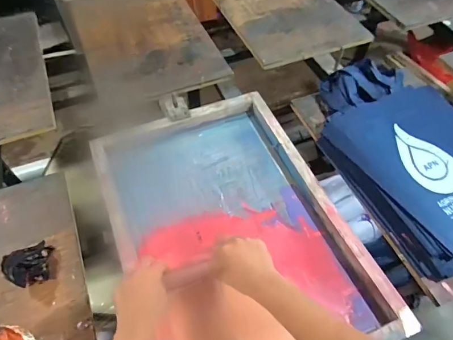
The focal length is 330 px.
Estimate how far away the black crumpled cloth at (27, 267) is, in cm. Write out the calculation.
Opposite edges: (0, 269), (55, 249)
True size ≈ 11.4 cm
Size in pixels = sqrt((55 - 0)^2 + (269 - 249)^2) = 59 px
Depth = focal length * true size / size in pixels = 330 * 11.4 / 59 = 63.8 cm
